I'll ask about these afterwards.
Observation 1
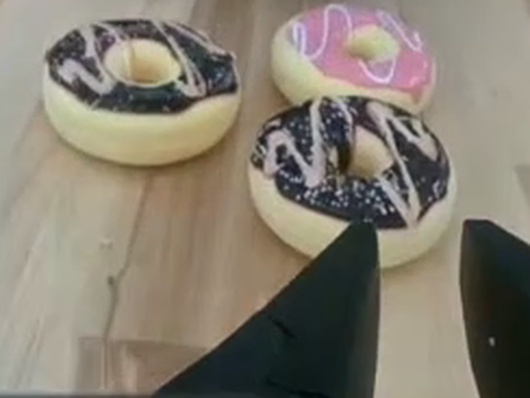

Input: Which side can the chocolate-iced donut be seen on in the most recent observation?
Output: right
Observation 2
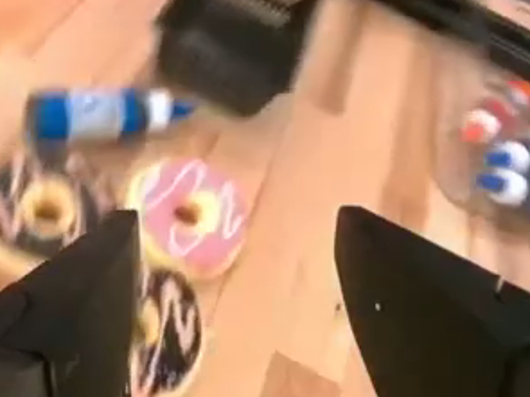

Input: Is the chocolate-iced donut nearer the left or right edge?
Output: left
